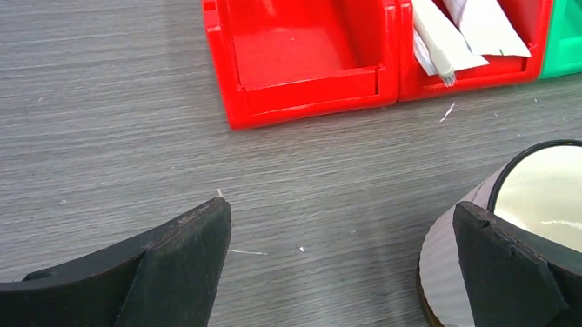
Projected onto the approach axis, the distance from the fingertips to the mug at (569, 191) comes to 1.9 cm.
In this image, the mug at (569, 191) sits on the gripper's right.
